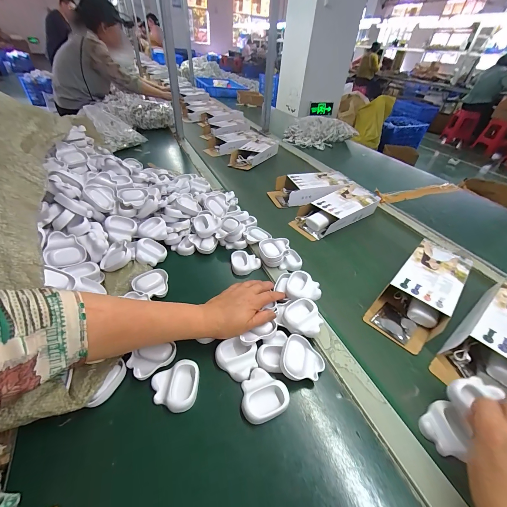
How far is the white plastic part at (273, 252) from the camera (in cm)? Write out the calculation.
Edges: (258, 248), (289, 248)
True size ≈ 6.6 cm
Size in the image = 289 - 258 = 31 px
Focal length ≈ 250 px
Distance from the camera = focal length · true size / size in the image = 250 · 6.6 / 31 = 53.2 cm
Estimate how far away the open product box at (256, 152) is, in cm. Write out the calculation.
Edges: (230, 167), (274, 141)
True size ≈ 20.8 cm
Size in the image = √((274 - 230)² + (167 - 141)²) = 51 px
Distance from the camera = focal length · true size / size in the image = 250 · 20.8 / 51 = 102.0 cm
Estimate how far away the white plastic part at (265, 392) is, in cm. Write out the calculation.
Edges: (258, 368), (258, 425)
True size ≈ 7.7 cm
Size in the image = 425 - 368 = 57 px
Distance from the camera = focal length · true size / size in the image = 250 · 7.7 / 57 = 33.8 cm
